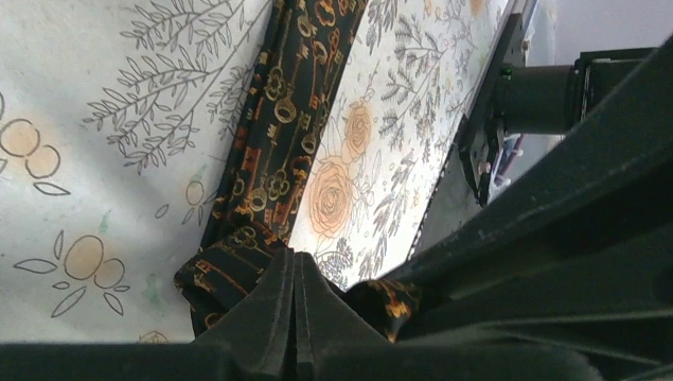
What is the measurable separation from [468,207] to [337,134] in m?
0.23

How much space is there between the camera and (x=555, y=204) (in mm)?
112

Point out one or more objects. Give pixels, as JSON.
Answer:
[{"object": "tie", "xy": [297, 100]}]

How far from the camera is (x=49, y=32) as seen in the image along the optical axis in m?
0.11

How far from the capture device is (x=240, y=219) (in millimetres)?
166

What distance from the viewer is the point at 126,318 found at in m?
0.14

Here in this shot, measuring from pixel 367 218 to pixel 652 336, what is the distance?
0.16 metres

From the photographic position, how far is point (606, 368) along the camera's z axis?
137 millimetres

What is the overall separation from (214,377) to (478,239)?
10.0cm

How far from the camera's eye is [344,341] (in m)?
0.08

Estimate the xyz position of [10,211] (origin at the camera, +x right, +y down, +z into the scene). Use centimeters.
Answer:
(-8.1, 0.5, 10.6)

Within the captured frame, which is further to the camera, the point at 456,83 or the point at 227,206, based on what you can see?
the point at 456,83

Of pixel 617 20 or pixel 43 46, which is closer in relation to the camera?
pixel 43 46

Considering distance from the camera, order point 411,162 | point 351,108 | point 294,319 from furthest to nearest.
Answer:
point 411,162, point 351,108, point 294,319

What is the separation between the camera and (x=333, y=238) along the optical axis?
0.24m

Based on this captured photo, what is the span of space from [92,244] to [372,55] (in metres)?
0.18

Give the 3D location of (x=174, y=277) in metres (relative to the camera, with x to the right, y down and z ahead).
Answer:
(-0.055, 0.030, 0.151)

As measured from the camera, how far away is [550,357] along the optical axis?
0.03m
